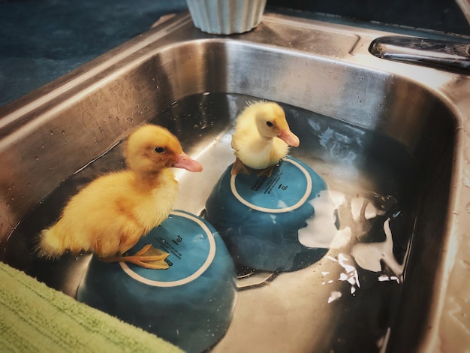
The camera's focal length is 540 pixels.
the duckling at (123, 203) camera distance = 19 inches
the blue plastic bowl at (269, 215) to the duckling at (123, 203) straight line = 7 inches
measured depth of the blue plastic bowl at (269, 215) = 23 inches
